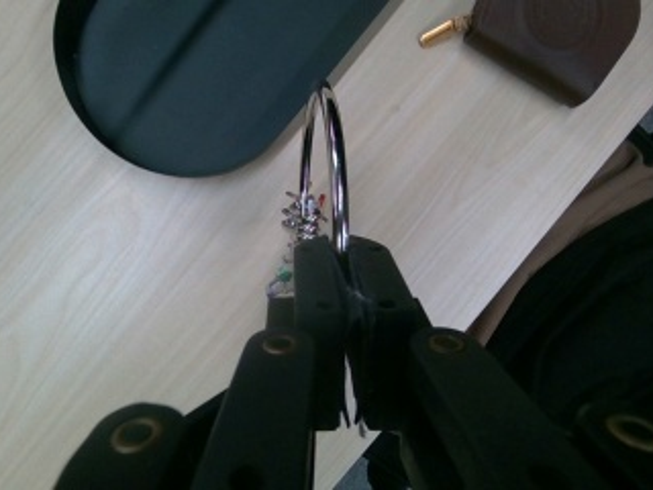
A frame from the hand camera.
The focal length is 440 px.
> How far is the spot at pixel x=388, y=409 from where the picture was taken, in meters?
0.084
> Estimate depth: the spot at pixel x=174, y=282. Report lengths in meters.
0.301
> Kindly provide the distance between the spot at pixel x=388, y=409 and the spot at pixel x=174, y=282. Report lengths in meters.
0.247
> Can you tell me whether the spot at pixel x=164, y=331 or the spot at pixel x=629, y=278 is closer to the camera?
spot at pixel x=164, y=331
> I'm wondering how far the spot at pixel x=445, y=190 is from the spot at pixel x=158, y=127. Report lengths in meters.
0.208
> Find the real distance, not the image one, between the spot at pixel x=629, y=278 and the spot at pixel x=164, y=331. Report lengths in meters.
0.386
> Estimate the camera's range to the spot at pixel x=35, y=425. Report lengths in meters.
0.293
> Along the viewing direction, how far away is the spot at pixel x=445, y=190, in meters?
0.331
